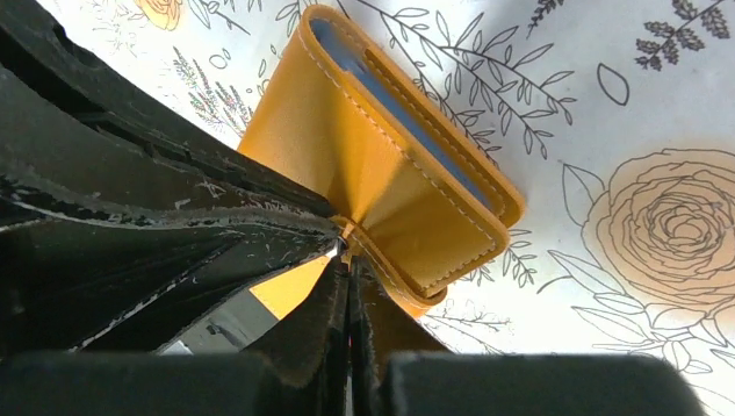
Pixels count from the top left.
So which is further, the spot at pixel column 217, row 250 or the spot at pixel column 71, row 112? -> the spot at pixel column 217, row 250
Less than 40cm between the lens and the spot at pixel column 463, row 294? (Y/N) -> Y
What's farther from the viewpoint: the spot at pixel column 224, row 107 or the spot at pixel column 714, row 305? -> the spot at pixel column 224, row 107
Roughly how far is the spot at pixel column 71, row 112 from the spot at pixel column 367, row 135 in the actual scene? -> 6.7cm
